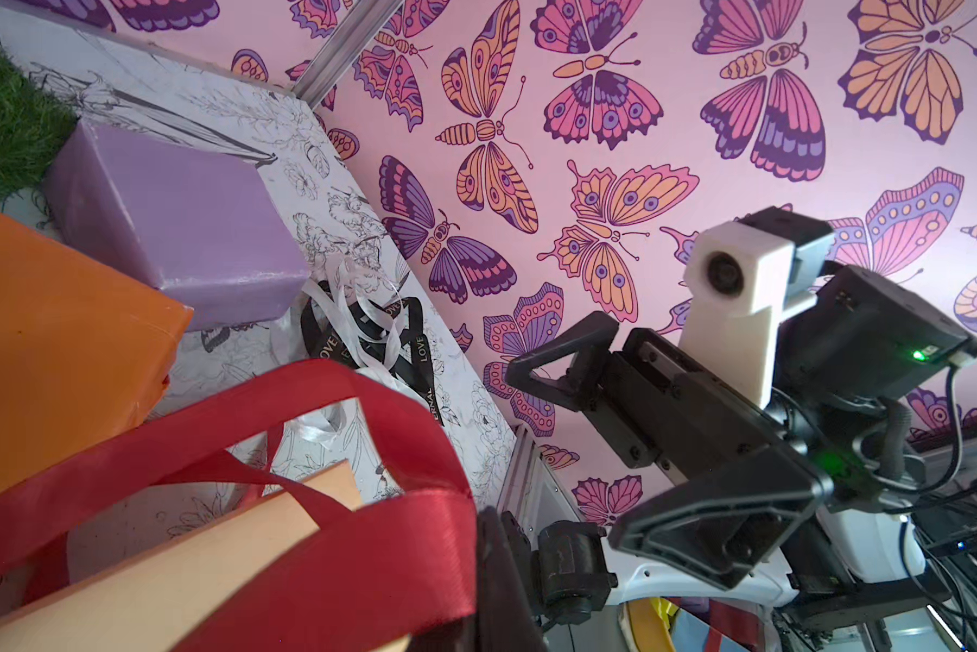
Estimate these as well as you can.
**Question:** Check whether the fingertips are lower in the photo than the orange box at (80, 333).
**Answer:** Yes.

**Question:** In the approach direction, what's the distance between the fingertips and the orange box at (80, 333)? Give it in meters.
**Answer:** Estimated 0.111 m.

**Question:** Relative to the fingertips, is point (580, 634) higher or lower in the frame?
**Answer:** Point (580, 634) is lower in the frame.

